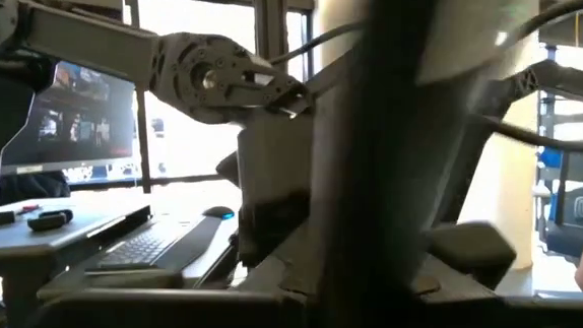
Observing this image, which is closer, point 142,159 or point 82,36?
point 82,36

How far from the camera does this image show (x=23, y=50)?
289 millimetres

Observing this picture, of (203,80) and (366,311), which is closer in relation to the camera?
(366,311)

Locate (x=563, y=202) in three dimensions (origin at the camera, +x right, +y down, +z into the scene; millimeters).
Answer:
(2653, 377, 3050)

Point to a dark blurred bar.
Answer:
(386, 136)

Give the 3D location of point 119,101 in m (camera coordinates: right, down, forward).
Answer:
(-0.549, -0.201, 1.075)

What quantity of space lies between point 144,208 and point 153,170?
201.9 cm

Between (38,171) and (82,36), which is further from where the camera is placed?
(38,171)

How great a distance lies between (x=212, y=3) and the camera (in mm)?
3043

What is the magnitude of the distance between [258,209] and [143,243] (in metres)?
0.720

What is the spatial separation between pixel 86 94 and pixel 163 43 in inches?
31.27

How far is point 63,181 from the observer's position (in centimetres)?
263.2

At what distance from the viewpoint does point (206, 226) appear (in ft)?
3.178

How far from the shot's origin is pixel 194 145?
10.083ft

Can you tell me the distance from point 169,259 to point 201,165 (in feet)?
8.154

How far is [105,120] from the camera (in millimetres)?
983

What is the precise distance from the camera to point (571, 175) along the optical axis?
118.85 inches

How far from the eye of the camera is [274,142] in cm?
20.9
